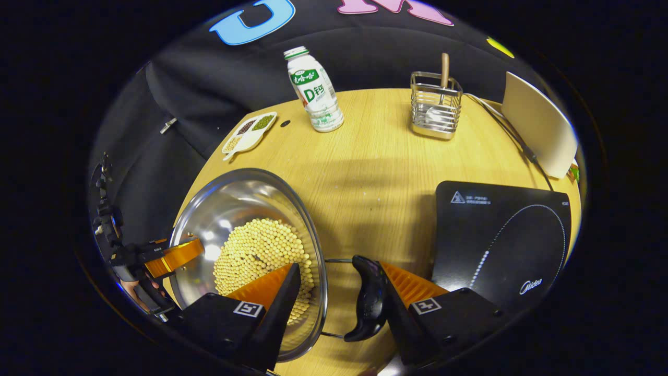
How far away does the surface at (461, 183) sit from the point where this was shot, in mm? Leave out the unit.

133

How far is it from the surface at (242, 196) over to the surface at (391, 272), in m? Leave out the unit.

0.204

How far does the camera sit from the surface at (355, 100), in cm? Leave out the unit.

37.0

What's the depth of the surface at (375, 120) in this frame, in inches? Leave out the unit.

11.8

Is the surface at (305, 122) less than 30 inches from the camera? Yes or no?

Yes.

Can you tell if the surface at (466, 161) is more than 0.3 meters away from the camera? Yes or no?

No.

